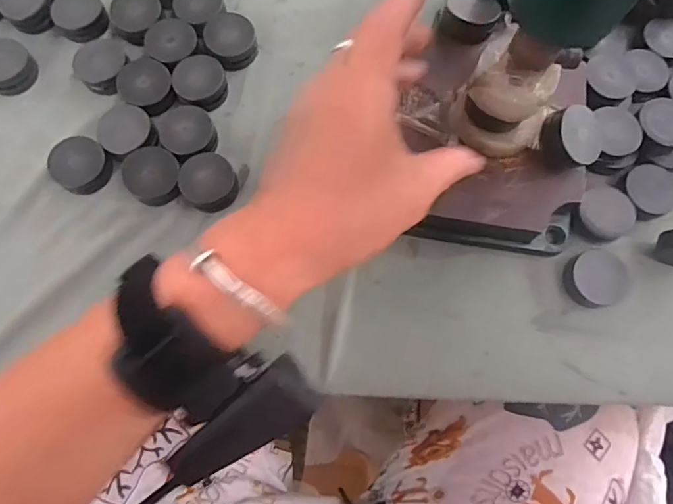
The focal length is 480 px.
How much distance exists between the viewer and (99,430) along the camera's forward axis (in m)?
0.193

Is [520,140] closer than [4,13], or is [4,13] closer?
[520,140]

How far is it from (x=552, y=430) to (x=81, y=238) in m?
0.325

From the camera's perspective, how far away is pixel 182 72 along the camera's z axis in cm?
30.1

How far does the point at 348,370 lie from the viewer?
0.270m

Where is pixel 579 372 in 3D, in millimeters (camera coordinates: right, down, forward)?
(137, 68, 272)

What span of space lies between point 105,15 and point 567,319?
356 millimetres

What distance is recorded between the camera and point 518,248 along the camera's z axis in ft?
0.939

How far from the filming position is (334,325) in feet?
0.902

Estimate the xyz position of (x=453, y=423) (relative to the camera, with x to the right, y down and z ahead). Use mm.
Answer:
(90, 132, 373)

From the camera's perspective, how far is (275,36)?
0.324 metres

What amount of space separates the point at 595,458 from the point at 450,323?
0.139 m

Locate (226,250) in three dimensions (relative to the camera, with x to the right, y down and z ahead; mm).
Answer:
(-45, -1, 192)

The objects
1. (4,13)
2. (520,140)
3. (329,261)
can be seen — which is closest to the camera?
(329,261)

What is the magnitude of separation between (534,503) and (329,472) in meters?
0.511

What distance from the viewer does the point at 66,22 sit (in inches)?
12.27

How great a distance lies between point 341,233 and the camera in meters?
0.193

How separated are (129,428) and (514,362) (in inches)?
7.94

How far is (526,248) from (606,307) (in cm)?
5.8

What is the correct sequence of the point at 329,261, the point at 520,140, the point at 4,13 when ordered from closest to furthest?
1. the point at 329,261
2. the point at 520,140
3. the point at 4,13

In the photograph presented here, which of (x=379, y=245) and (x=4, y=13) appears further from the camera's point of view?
(x=4, y=13)

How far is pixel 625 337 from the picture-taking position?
0.924 feet

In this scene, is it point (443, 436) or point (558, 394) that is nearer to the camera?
point (558, 394)
